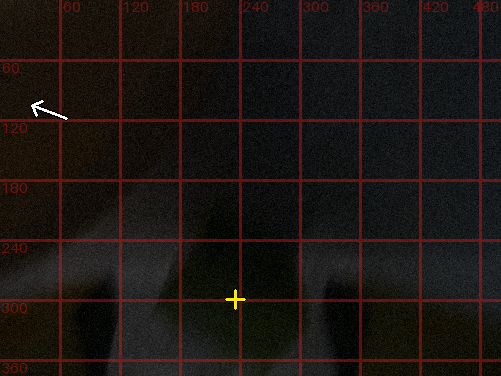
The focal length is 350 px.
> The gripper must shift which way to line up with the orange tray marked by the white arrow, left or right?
left
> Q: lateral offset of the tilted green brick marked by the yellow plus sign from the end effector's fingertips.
0.004 meters to the right
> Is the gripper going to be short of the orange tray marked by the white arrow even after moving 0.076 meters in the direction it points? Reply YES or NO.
NO
